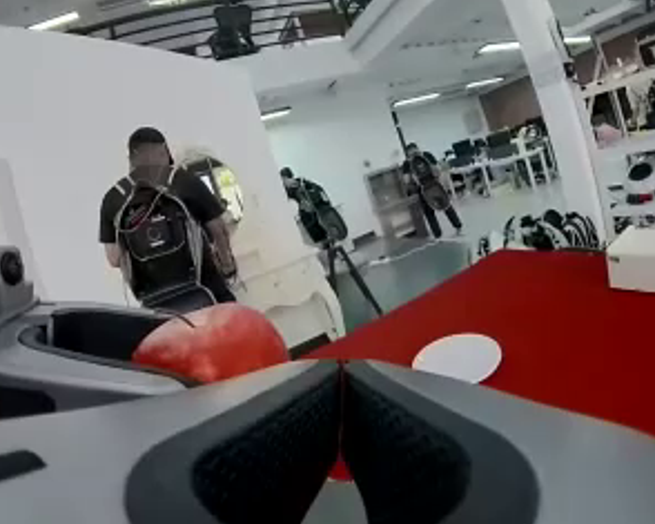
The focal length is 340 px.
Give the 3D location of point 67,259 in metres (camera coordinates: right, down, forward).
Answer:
(-1.361, 0.035, 1.559)

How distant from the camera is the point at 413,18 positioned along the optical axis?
8.650 feet

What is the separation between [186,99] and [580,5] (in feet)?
17.46

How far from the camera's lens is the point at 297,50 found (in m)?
3.51

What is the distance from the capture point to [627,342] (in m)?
0.41

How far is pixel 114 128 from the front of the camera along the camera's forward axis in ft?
5.55

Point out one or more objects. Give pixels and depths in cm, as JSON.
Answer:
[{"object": "apple", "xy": [210, 344], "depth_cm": 16.0}, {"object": "plate", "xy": [460, 357], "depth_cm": 57.4}]

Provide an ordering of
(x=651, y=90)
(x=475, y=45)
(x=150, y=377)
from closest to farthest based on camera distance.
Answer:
(x=150, y=377) → (x=651, y=90) → (x=475, y=45)

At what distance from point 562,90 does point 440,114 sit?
4.14m

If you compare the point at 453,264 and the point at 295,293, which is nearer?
the point at 295,293

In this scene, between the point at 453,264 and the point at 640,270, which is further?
the point at 453,264

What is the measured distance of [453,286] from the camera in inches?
34.17

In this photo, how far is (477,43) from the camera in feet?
14.05

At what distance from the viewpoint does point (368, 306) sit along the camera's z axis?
9.647ft

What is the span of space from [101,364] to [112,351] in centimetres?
7.8

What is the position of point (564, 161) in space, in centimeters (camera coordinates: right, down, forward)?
(169.5, -66.4, 199.4)

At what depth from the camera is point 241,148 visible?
2145 millimetres

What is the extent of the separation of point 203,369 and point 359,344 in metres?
0.65
